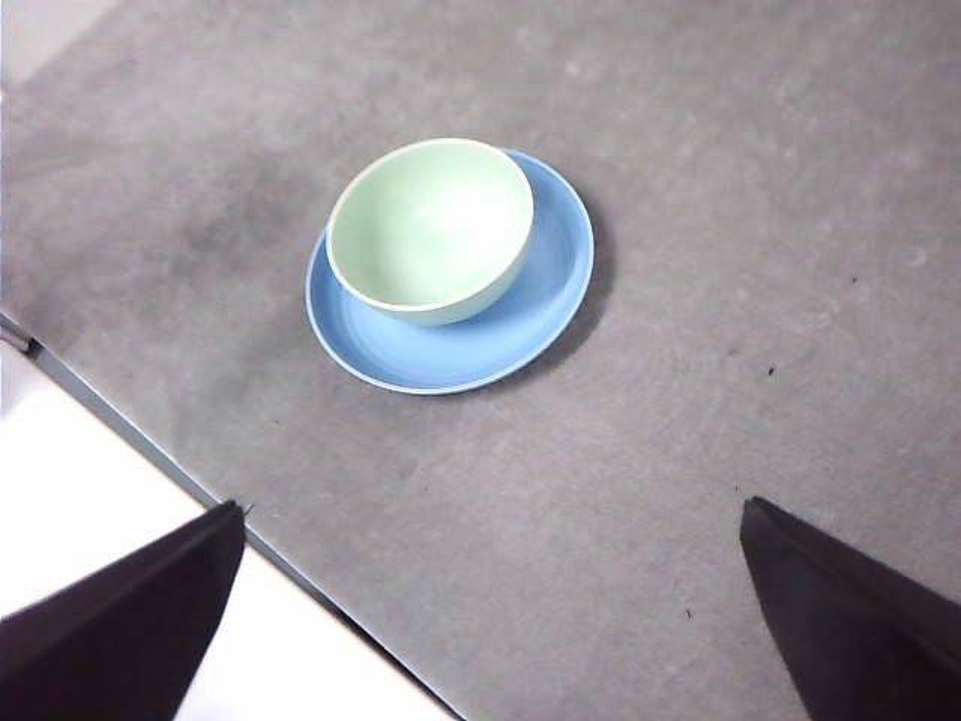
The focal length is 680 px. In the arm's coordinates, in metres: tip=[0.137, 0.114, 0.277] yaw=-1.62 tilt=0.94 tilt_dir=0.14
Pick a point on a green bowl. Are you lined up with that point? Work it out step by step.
Green bowl: pixel (428, 232)
Spot straight below the gripper: (618, 682)
Gap right in the image ≈ -0.104 m
Gap up in the image ≈ 0.285 m
Image right, in the arm's axes = (cos(yaw), sin(yaw)) = (cos(-1.62), sin(-1.62)) = (-0.049, -0.999)
Image up, in the arm's axes = (-sin(yaw), cos(yaw)) = (0.999, -0.049)
Move = gap right × image right + gap up × image up = -0.104 × (-0.049, -0.999) + 0.285 × (0.999, -0.049) = (0.290, 0.090) m
New position = tip + move = (0.137, 0.114) + (0.290, 0.090) = (0.427, 0.204) m
Distance to move = √(0.290² + 0.090²) = 0.304 m
Lined up (within 0.02 m)? 0.304 ≥ 0.02, so no
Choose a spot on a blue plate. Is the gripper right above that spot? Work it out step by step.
Blue plate: pixel (395, 353)
Spot straight below the gripper: (618, 682)
Gap right in the image ≈ -0.128 m
Gap up in the image ≈ 0.197 m
Image right, in the arm's axes = (cos(yaw), sin(yaw)) = (cos(-1.62), sin(-1.62)) = (-0.049, -0.999)
Image up, in the arm's axes = (-sin(yaw), cos(yaw)) = (0.999, -0.049)
Move = gap right × image right + gap up × image up = -0.128 × (-0.049, -0.999) + 0.197 × (0.999, -0.049) = (0.203, 0.118) m
New position = tip + move = (0.137, 0.114) + (0.203, 0.118) = (0.340, 0.232) m
Distance to move = √(0.203² + 0.118²) = 0.235 m
Lined up (within 0.02 m)? 0.235 ≥ 0.02, so no
